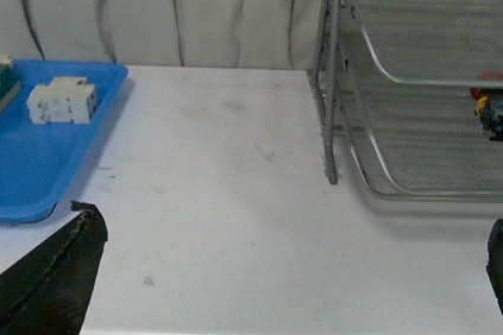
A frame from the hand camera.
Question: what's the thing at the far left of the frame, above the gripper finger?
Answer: a blue tray

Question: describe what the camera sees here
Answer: A scuffed white tabletop with a blue tray holding a whitish block on the left, a metal wire rack on the right, and dark gripper fingers at the lower edges.

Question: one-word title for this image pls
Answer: Workspace

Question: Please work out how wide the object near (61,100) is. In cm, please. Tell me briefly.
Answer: Somewhere near 8.7 centimeters.

